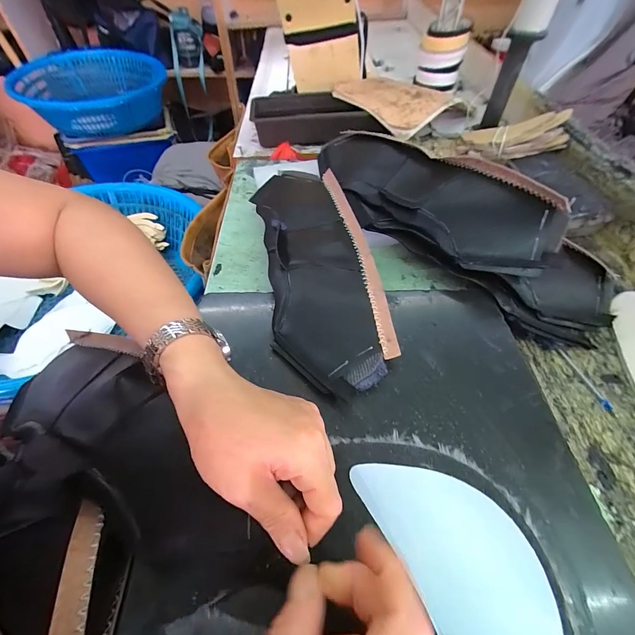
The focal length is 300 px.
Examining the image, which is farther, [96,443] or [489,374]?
[489,374]

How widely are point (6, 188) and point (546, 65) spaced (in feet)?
3.882

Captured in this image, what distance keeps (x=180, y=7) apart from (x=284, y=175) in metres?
1.809

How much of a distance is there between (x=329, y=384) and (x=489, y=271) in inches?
7.92

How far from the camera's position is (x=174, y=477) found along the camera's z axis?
0.195 metres

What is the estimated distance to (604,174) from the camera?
399 millimetres

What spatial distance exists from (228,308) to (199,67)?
180.2 centimetres

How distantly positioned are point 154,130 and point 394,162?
1.377m

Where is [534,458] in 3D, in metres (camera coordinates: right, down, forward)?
(0.161, 0.105, 0.221)

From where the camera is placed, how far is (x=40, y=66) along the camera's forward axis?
53.57 inches

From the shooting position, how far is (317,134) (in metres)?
0.551

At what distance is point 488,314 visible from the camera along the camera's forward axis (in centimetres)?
29.8

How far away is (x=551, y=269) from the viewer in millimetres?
281

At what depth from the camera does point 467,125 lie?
0.588 m

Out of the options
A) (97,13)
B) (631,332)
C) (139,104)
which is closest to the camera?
(631,332)

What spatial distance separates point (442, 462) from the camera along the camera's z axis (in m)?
0.205

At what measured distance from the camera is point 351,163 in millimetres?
415

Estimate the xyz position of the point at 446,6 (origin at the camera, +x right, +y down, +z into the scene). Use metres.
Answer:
(0.244, -0.586, 0.561)

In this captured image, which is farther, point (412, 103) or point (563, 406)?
point (412, 103)

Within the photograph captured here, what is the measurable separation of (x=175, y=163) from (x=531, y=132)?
40.44 inches

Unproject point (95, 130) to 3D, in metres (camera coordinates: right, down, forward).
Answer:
(-0.852, -0.717, 1.141)

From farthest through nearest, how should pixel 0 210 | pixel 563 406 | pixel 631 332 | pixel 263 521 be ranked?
pixel 631 332 → pixel 563 406 → pixel 0 210 → pixel 263 521

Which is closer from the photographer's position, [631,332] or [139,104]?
[631,332]
